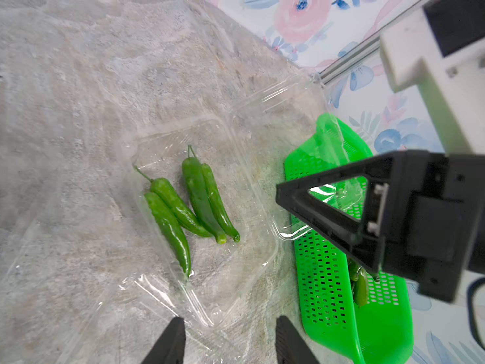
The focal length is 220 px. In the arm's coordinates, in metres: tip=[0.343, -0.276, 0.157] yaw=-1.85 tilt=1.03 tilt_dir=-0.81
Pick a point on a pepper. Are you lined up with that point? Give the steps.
Pepper: pixel (169, 226)
Spot straight below the gripper: (128, 306)
Error right in the image ≈ 0.020 m
Error up in the image ≈ 0.066 m
Image right, in the arm's axes = (cos(yaw), sin(yaw)) = (cos(-1.85), sin(-1.85)) = (-0.276, -0.961)
Image up, in the arm's axes = (-sin(yaw), cos(yaw)) = (0.961, -0.276)
Move = error right × image right + error up × image up = 0.020 × (-0.276, -0.961) + 0.066 × (0.961, -0.276) = (0.058, -0.037) m
Goal = tip + move = (0.343, -0.276) + (0.058, -0.037) = (0.401, -0.313) m
Distance to move = √(0.058² + (-0.037)²) = 0.069 m
Lined up (within 0.02 m)? 0.069 ≥ 0.02, so no
